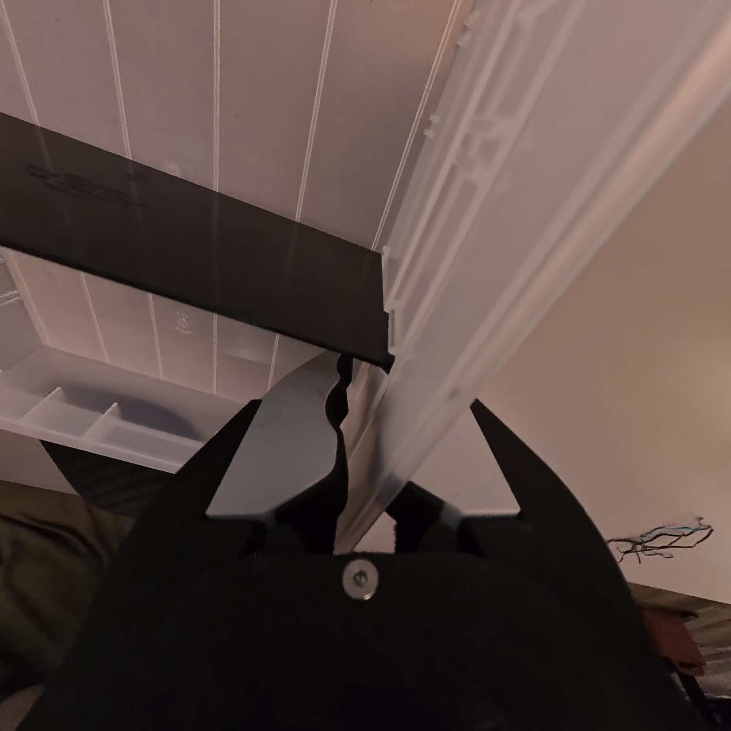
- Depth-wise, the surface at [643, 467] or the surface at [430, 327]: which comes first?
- the surface at [430, 327]
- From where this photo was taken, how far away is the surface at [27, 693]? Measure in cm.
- 30.2 centimetres
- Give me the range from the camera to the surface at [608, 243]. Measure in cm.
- 12.7 centimetres
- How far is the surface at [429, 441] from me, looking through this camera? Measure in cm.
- 6.3 centimetres
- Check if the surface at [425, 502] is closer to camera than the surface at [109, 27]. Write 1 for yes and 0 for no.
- 1
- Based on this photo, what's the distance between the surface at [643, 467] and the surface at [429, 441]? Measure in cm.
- 24.8 centimetres
